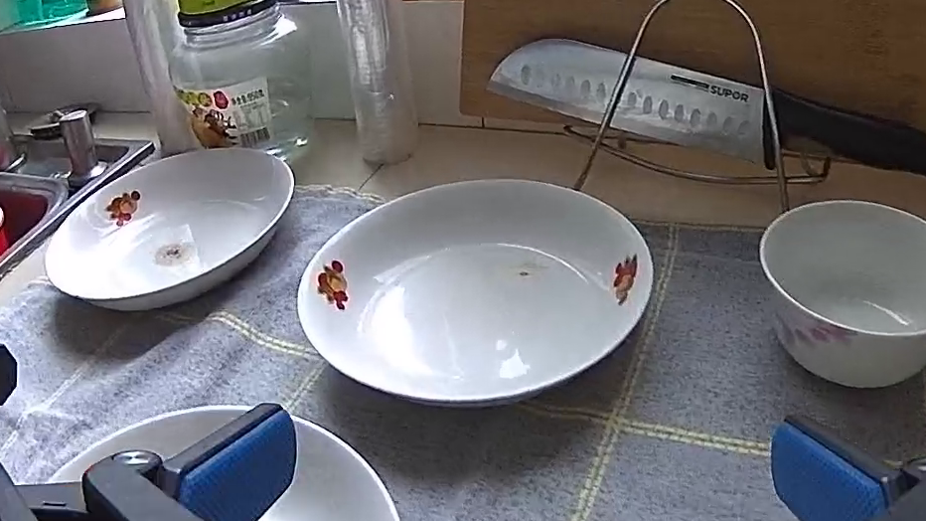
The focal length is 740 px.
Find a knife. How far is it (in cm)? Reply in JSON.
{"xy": [669, 102], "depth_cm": 43.2}
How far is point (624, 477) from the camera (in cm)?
30.3
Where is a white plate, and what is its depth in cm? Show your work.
Pixel: (464, 291)
Edge pixels: (298, 300), (651, 285)
Size in pixels = sqrt((651 - 298)^2 + (300 - 285)^2) = 353 px
True size ≈ 17.9 cm
Depth = focal length * true size / size in pixels = 740 * 17.9 / 353 = 37.5 cm
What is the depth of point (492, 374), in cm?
35.4
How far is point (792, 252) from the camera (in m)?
0.361
